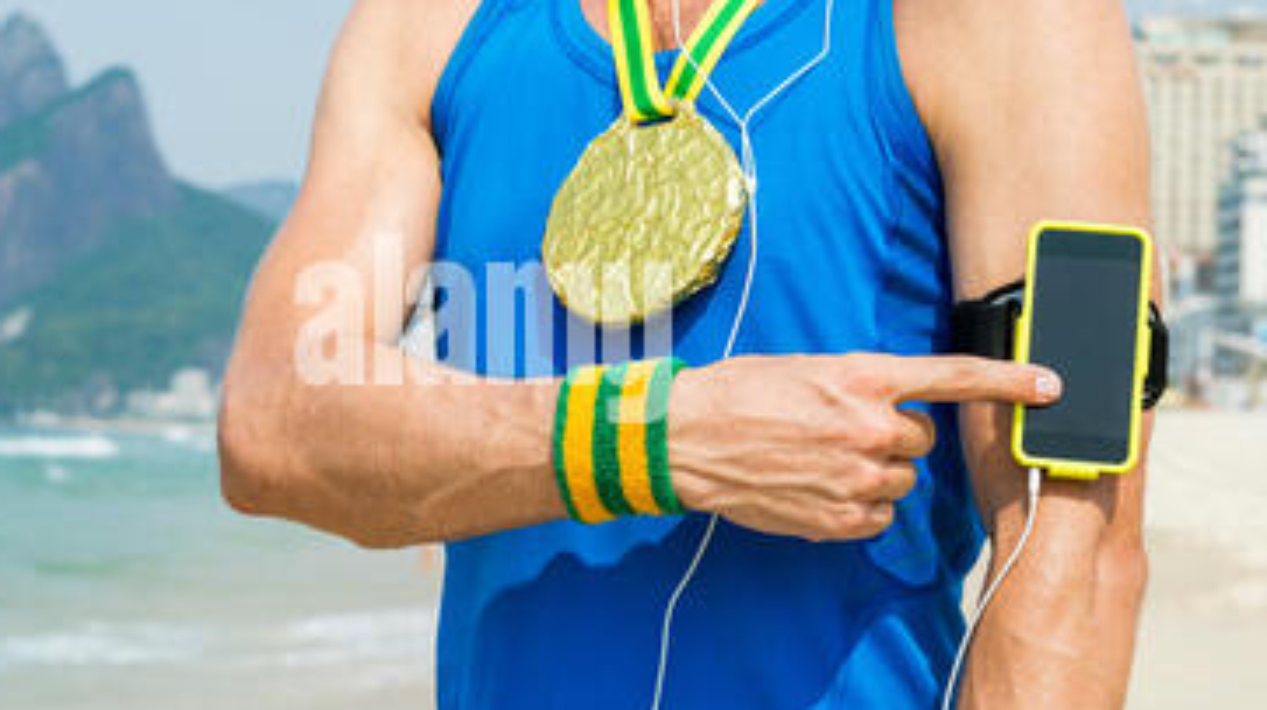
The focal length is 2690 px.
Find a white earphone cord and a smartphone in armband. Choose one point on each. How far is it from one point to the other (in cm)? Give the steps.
White earphone cord: pixel (967, 641), depth ≈ 129.7 cm
Smartphone in armband: pixel (1086, 348), depth ≈ 126.5 cm
Difference in the image plane ≈ 15.0 cm
Depth difference = 129.7 − 126.5 = 3.2 cm
Straight-line distance = √(difference in the image plane² + depth difference²) = √(15.0² + 3.2²) = 15.3 cm
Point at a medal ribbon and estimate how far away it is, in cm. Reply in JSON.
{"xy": [726, 5], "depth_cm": 139.7}
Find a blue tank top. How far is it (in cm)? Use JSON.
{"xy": [754, 603], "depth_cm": 134.3}
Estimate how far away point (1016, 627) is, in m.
1.27
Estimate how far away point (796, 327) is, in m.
1.35
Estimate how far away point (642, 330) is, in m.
1.39
